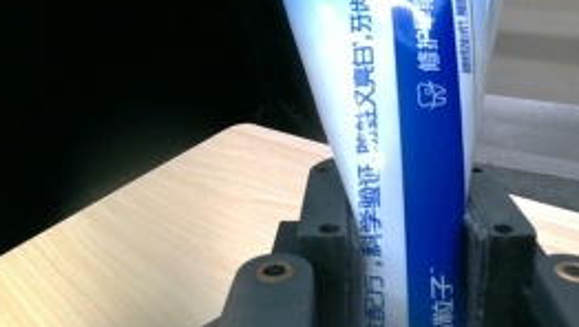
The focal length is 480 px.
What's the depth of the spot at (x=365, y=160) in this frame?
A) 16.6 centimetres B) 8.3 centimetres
B
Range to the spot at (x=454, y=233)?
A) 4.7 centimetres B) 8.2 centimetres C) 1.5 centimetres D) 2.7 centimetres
B
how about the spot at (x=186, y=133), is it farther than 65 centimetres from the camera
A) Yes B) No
A
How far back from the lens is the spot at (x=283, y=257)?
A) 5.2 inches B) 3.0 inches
B
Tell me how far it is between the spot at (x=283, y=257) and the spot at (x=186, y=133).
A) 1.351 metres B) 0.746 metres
A
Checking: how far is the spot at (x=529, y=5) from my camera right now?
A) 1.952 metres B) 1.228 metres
B
